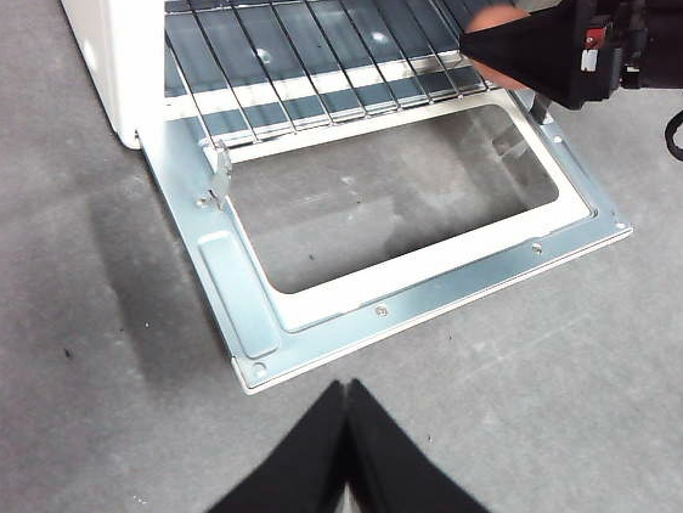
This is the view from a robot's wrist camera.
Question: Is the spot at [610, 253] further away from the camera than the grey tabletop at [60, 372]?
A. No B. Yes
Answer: B.

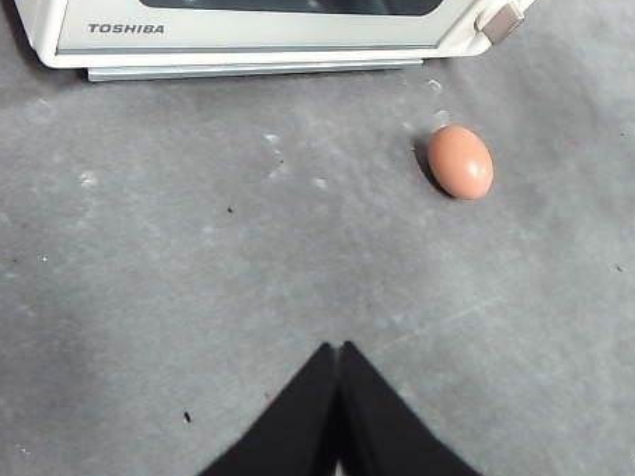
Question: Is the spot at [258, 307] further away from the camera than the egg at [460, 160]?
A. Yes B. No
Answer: B.

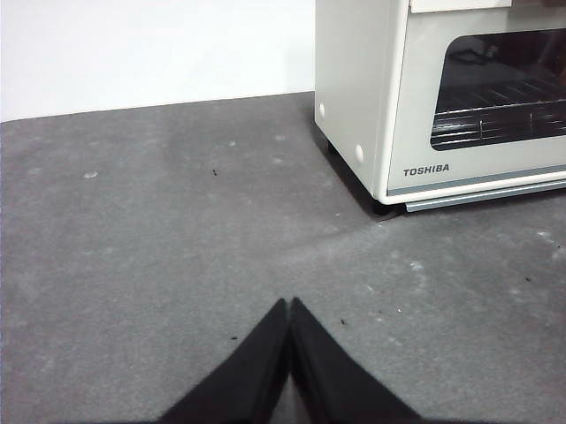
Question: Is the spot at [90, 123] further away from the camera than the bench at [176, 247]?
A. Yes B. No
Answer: A.

